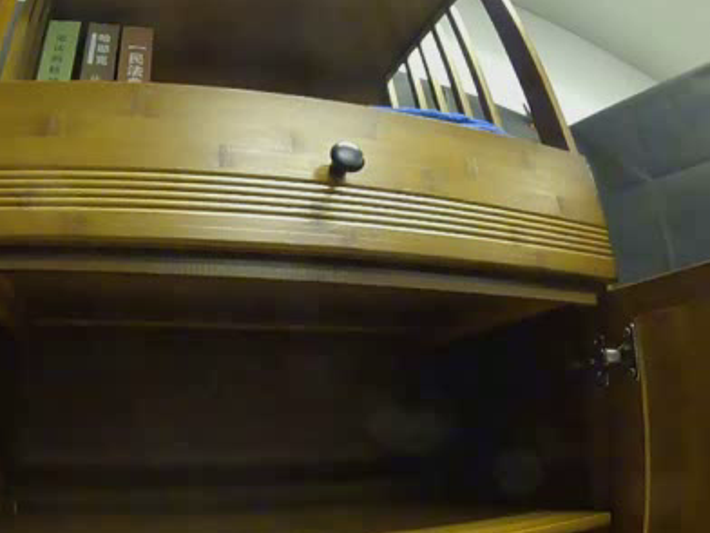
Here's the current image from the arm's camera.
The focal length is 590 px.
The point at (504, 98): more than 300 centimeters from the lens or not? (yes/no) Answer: No
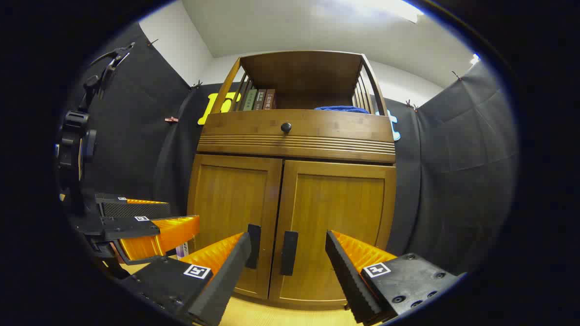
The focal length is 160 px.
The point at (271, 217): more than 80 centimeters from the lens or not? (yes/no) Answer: No
